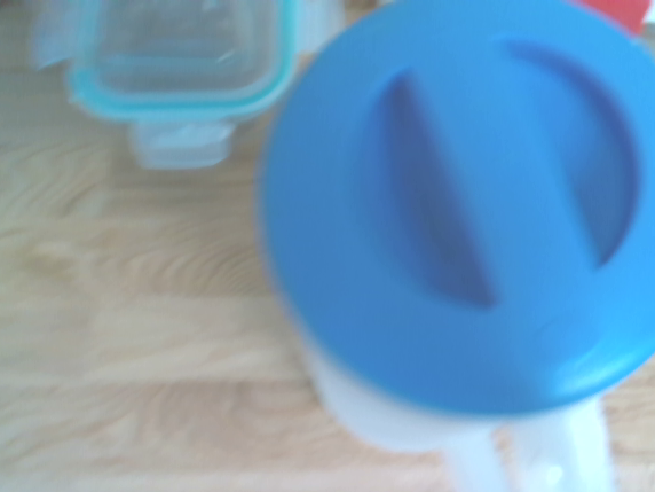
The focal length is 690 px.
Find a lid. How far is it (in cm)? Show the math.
Pixel: (173, 60)
Edges: (73, 59), (293, 59)
Size in pixels = 293 - 73 = 220 px
Real size ≈ 12.7 cm
Distance = focal length · real size / size in pixels = 690 · 12.7 / 220 = 39.8 cm
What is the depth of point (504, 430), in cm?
41.5
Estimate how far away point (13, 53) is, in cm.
46.4
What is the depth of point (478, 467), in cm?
40.1
